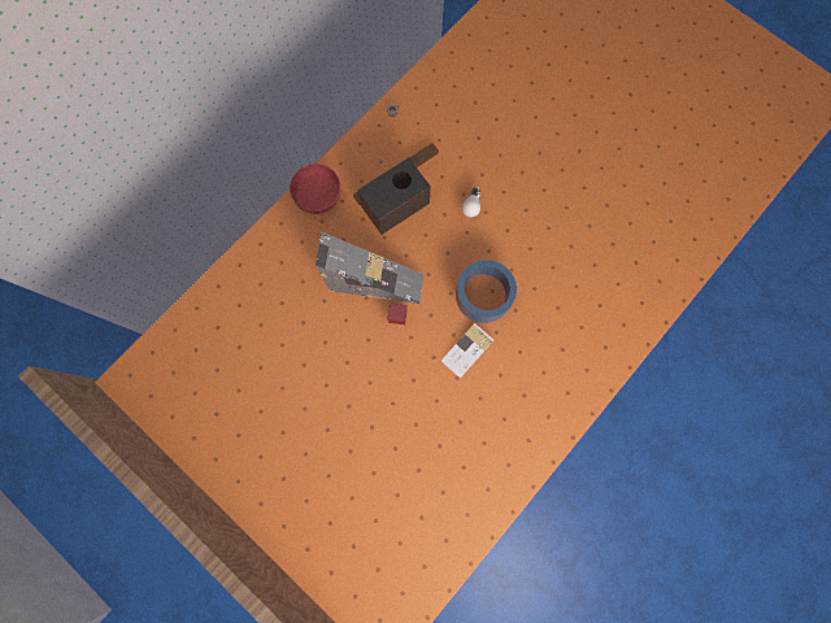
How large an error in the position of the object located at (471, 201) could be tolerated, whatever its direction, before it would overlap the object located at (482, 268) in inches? 3.6 in.
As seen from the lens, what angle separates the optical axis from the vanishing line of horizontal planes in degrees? 77°.
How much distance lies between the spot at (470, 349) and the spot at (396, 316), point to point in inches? 5.4 in.
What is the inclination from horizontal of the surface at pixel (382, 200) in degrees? 0°.
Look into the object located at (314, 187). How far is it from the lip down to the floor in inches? 1.0 in.
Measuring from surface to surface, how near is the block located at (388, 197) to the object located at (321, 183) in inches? 1.5 in.
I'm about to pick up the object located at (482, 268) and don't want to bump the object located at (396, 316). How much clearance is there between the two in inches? 3.4 in.
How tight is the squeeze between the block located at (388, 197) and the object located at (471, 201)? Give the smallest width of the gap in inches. 2.3 in.
